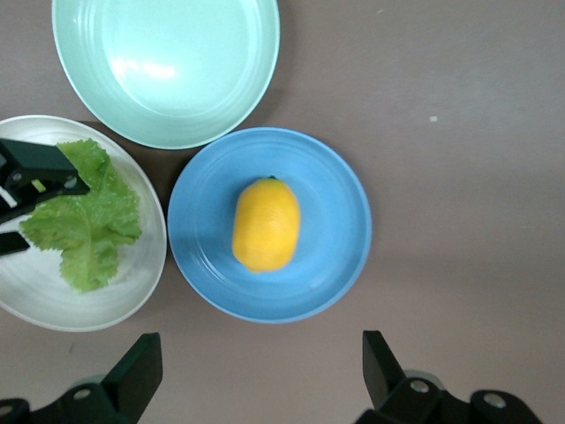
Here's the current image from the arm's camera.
**Distance of the cream plate @ (53, 305) from the lens? Answer in m. Answer in a sentence.**
I'd say 0.366 m.

**Depth to the lemon @ (265, 223), please. Answer in m. Answer in a sentence.**
It's about 0.288 m away.

**What's the range from the camera to the blue plate @ (339, 222)? Answer in m. Tell me briefly.**
Estimated at 0.339 m.

**What distance separates the point at (32, 123) from the camera? Answer in m. Answer in a sentence.**
It's roughly 0.314 m from the lens.

**Which has the larger depth value, the point at (22, 171) or the point at (45, 135)? Tell me briefly.**
The point at (45, 135), I'd say.

**distance from camera to the point at (432, 208)? Answer in m. Answer in a sentence.**
It's roughly 0.340 m from the lens.

**How much distance separates the camera from the point at (167, 127)? Answer in m. Tell me briefly.**
Roughly 0.321 m.

**Which object has the greater depth, the point at (175, 102) or the point at (95, 352)? Answer in a sentence.**
The point at (95, 352) is the more distant one.

